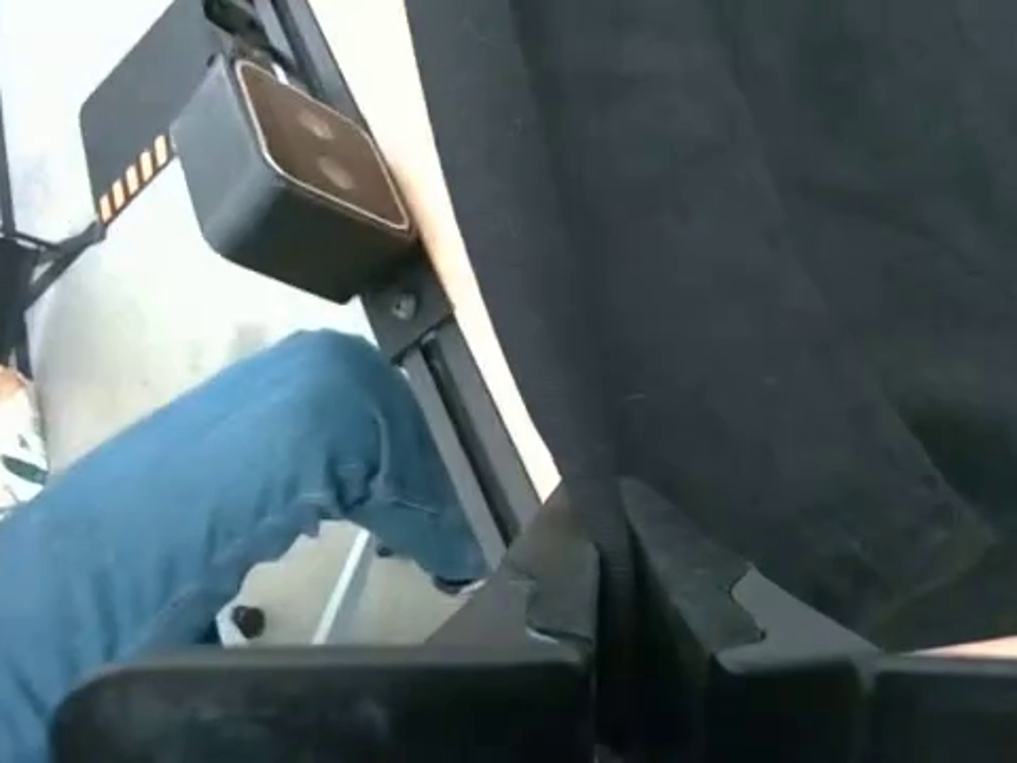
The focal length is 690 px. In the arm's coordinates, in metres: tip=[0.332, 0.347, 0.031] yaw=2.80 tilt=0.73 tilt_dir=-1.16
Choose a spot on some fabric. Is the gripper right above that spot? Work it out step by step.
Fabric: pixel (842, 221)
Spot straight below the gripper: (701, 500)
Gap right in the picture ≈ 0.029 m
Gap up in the picture ≈ 0.060 m
Picture right, in the arm's axes = (cos(yaw), sin(yaw)) = (cos(2.80), sin(2.80)) = (-0.942, 0.335)
Picture up, in the arm's axes = (-sin(yaw), cos(yaw)) = (-0.335, -0.942)
Move = gap right × picture right + gap up × picture up = 0.029 × (-0.942, 0.335) + 0.060 × (-0.335, -0.942) = (-0.047, -0.047) m
New position = tip + move = (0.332, 0.347) + (-0.047, -0.047) = (0.285, 0.300) m
Distance to move = √((-0.047)² + (-0.047)²) = 0.066 m
Lined up (within 0.02 m)? 0.066 ≥ 0.02, so no
